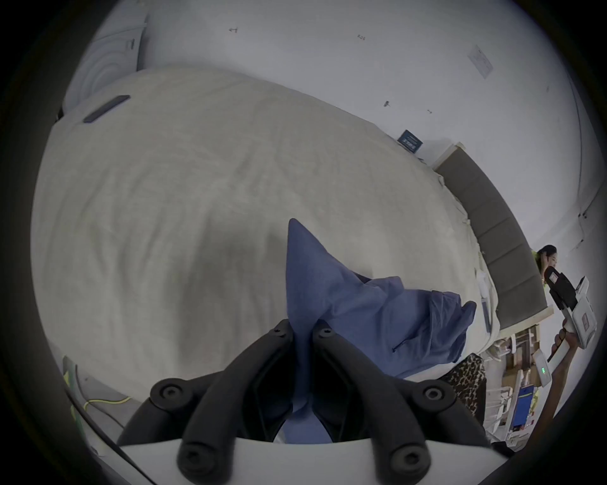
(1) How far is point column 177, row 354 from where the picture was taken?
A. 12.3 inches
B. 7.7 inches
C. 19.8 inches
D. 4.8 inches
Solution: D
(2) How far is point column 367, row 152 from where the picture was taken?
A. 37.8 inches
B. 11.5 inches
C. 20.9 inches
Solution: C
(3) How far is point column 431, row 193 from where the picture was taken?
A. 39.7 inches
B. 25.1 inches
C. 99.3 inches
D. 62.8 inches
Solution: B
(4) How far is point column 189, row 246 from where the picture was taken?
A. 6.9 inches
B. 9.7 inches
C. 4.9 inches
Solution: A
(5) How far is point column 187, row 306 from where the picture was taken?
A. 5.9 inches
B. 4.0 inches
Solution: A
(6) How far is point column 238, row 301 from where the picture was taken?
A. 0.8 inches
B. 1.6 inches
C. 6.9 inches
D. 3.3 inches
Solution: C
